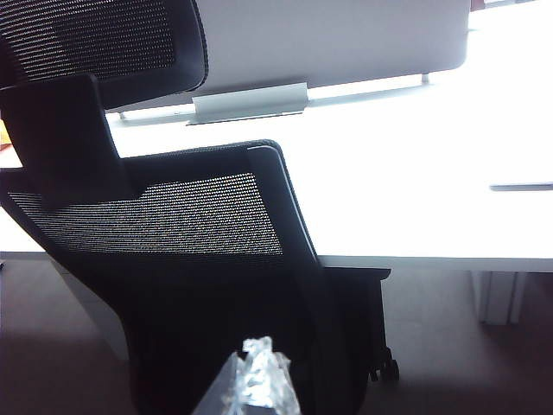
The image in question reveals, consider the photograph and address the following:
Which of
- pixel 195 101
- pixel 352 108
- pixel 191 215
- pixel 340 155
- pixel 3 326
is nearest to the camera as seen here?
pixel 191 215

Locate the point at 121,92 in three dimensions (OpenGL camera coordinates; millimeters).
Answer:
(-163, 115, -401)

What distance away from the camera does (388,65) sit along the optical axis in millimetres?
1074

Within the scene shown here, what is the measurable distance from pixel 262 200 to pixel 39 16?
32.0 centimetres

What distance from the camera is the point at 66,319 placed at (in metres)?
1.72

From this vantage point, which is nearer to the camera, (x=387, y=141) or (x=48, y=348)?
(x=387, y=141)

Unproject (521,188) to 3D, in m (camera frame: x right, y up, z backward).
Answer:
(0.377, 0.029, -0.620)

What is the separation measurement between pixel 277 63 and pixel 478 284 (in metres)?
0.94

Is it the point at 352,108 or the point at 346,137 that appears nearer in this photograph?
the point at 346,137

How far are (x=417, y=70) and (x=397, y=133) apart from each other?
314mm

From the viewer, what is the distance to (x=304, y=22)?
3.470 feet

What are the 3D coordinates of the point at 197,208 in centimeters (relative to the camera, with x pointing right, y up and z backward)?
(-10.5, -0.3, -49.0)

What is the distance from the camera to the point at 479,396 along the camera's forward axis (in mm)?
1101

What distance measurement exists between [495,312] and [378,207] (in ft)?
2.80

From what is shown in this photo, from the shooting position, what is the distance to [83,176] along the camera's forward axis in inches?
17.10

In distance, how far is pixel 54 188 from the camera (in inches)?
17.99

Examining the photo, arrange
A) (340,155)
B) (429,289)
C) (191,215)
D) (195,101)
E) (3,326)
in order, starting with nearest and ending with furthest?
(191,215) < (340,155) < (195,101) < (429,289) < (3,326)

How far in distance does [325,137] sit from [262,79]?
0.37 metres

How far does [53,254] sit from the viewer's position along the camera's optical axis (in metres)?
0.65

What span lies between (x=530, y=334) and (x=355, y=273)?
2.908ft

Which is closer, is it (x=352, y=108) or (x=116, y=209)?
(x=116, y=209)

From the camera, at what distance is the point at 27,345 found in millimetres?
1633

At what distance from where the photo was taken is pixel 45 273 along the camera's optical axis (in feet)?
6.69
